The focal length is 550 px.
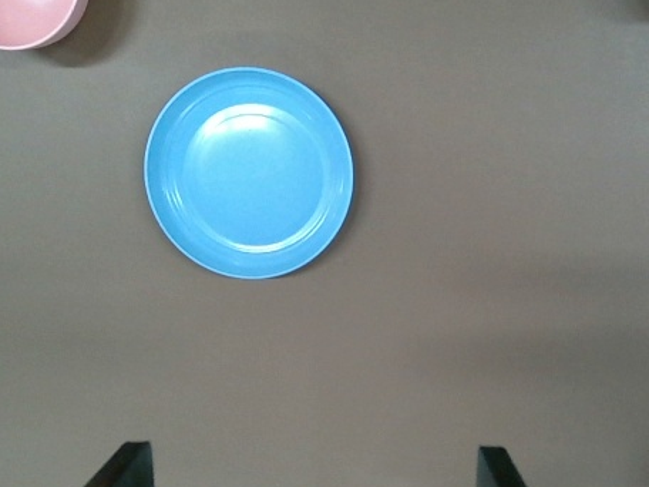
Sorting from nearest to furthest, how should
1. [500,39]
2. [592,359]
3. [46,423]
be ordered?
[500,39] → [592,359] → [46,423]

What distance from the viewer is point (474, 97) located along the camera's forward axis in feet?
1.681

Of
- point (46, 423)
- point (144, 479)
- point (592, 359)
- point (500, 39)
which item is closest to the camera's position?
point (144, 479)

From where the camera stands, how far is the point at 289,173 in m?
0.534

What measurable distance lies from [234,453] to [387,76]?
16.72 inches

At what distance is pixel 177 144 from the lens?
0.535 metres

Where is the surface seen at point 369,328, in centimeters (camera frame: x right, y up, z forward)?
(4.6, -8.7, 56.0)

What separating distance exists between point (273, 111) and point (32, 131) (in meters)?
0.243

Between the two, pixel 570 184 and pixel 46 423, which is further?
pixel 46 423

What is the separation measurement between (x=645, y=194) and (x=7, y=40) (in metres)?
0.612

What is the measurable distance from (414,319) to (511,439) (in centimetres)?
16.9

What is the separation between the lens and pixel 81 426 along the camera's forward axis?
61.1 centimetres

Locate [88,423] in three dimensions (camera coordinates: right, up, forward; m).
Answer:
(-0.257, -0.197, 0.609)

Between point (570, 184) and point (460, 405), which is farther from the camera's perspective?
point (460, 405)

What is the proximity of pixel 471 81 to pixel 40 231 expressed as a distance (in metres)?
0.453

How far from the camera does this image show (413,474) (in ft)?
1.920

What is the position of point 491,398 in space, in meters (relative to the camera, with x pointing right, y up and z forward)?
(0.175, -0.161, 0.561)

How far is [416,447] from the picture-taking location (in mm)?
579

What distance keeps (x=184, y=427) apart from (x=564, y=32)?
551mm

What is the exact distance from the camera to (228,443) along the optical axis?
59.8 centimetres

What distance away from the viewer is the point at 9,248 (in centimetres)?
58.2

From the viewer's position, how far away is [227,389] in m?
0.587

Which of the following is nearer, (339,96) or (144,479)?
(144,479)
